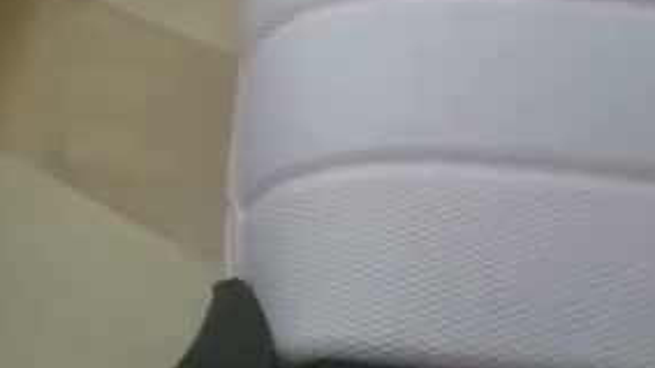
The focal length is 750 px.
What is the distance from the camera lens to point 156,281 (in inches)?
6.35

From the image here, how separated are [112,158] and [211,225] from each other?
0.104 feet

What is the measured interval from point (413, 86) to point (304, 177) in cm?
1.8

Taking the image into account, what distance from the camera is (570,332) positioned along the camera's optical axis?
85mm

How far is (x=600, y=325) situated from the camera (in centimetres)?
8.6

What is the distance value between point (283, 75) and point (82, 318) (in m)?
0.08

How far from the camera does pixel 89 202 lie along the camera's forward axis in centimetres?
17.1

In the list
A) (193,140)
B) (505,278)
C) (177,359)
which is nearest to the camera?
(505,278)

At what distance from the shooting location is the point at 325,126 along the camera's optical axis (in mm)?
99

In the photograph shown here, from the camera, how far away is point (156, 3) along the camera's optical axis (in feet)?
0.64

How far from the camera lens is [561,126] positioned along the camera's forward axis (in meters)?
0.10

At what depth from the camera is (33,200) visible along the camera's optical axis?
0.17m

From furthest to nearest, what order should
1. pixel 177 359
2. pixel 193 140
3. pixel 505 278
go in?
pixel 193 140 > pixel 177 359 > pixel 505 278

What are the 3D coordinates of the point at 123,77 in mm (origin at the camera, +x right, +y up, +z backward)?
(-52, 27, -185)

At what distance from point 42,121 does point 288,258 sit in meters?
0.11

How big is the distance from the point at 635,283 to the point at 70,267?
12.0 cm

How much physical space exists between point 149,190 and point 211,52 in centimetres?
4.0

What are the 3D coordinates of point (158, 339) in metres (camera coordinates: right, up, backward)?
(-0.037, -0.033, -0.156)

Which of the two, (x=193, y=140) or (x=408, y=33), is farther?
(x=193, y=140)

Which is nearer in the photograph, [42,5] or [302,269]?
[302,269]

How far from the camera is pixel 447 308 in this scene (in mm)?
84

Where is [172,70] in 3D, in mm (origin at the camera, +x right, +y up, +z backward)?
(-40, 29, -184)
